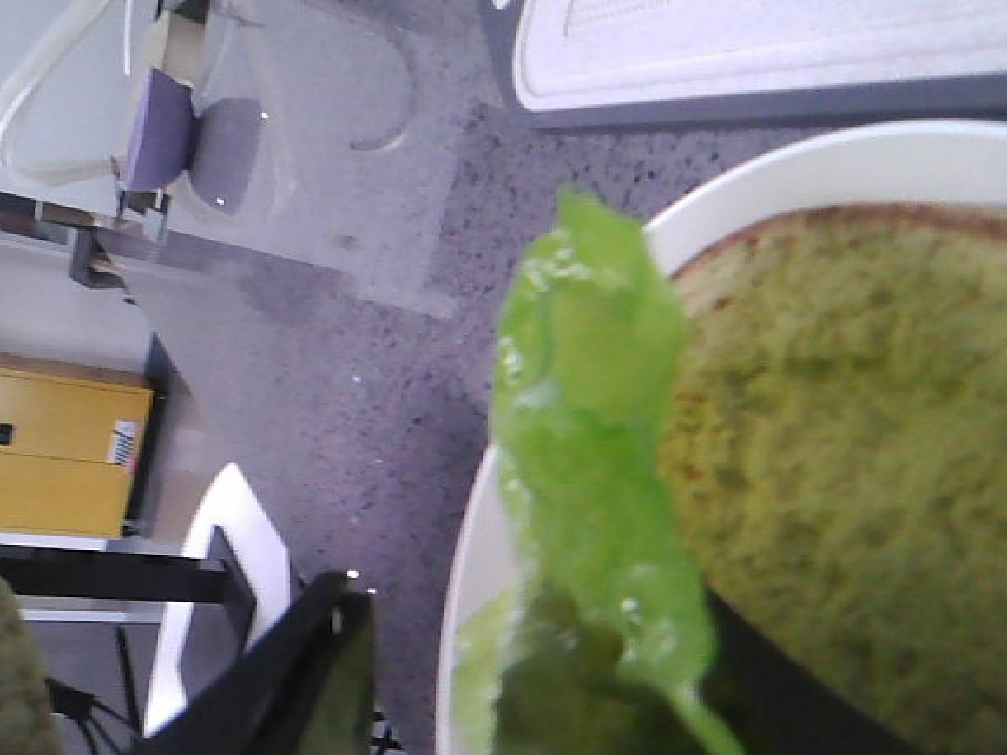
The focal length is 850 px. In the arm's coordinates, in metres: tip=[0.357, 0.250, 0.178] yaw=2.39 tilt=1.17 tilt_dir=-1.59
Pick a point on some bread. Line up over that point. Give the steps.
Bread: pixel (853, 446)
Going straight down, the gripper lands at: (504, 631)
Offset right in the picture: about 0.024 m
Offset up in the picture: about 0.028 m
Picture right, in the arm's axes = (cos(yaw), sin(yaw)) = (cos(2.39), sin(2.39)) = (-0.731, 0.683)
Picture up, in the arm's axes = (-sin(yaw), cos(yaw)) = (-0.683, -0.731)
Move = offset right * picture right + offset up * picture up = 0.024 * (-0.731, 0.683) + 0.028 * (-0.683, -0.731) = (-0.037, -0.004) m
Target = tip + move = (0.357, 0.250) + (-0.037, -0.004) = (0.320, 0.246) m
Length of the move = sqrt((-0.037)^2 + (-0.004)^2) = 0.037 m
Lined up before moving (within 0.02 m)? 0.037 >= 0.02, so no
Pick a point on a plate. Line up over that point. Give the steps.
Plate: pixel (983, 164)
Going straight down, the gripper lands at: (504, 631)
Offset right in the picture: about 0.055 m
Offset up in the picture: about 0.057 m
Picture right, in the arm's axes = (cos(yaw), sin(yaw)) = (cos(2.39), sin(2.39)) = (-0.731, 0.683)
Picture up, in the arm's axes = (-sin(yaw), cos(yaw)) = (-0.683, -0.731)
Move = offset right * picture right + offset up * picture up = 0.055 * (-0.731, 0.683) + 0.057 * (-0.683, -0.731) = (-0.079, -0.004) m
Target = tip + move = (0.357, 0.250) + (-0.079, -0.004) = (0.278, 0.246) m
Length of the move = sqrt((-0.079)^2 + (-0.004)^2) = 0.079 m
Lined up before moving (within 0.02 m)? 0.079 >= 0.02, so no
